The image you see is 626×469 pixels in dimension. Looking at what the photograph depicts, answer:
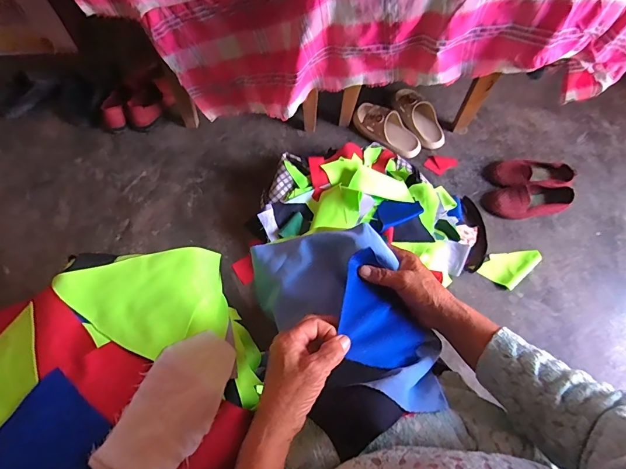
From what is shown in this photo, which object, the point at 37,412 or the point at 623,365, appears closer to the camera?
the point at 37,412

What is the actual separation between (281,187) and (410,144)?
1.342 ft

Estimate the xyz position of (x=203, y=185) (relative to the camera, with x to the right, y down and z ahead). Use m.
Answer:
(-0.296, -0.134, 1.018)

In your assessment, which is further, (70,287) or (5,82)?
(5,82)

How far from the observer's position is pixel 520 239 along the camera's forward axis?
998 mm

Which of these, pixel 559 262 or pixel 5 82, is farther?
pixel 5 82

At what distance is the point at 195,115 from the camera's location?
1.055 m

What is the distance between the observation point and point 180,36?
2.729 feet

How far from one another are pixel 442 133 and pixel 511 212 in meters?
0.302

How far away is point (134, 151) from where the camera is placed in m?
1.059

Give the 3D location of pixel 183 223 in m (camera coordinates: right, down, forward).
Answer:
(-0.335, -0.029, 0.970)

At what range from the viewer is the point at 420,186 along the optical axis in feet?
3.105

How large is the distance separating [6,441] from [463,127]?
1197 millimetres

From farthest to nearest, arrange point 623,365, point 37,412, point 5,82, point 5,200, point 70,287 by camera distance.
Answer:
point 5,82, point 5,200, point 623,365, point 70,287, point 37,412

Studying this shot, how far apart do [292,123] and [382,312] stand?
776mm

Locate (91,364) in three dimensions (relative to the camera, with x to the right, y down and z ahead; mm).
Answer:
(-248, 146, 421)

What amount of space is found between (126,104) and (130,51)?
10.01 inches

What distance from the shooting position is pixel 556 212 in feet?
3.310

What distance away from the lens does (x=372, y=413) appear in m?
0.380

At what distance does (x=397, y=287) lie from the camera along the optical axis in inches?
17.56

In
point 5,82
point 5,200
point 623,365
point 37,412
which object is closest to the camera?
point 37,412

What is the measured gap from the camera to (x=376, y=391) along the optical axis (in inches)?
15.09

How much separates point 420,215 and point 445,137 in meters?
0.344
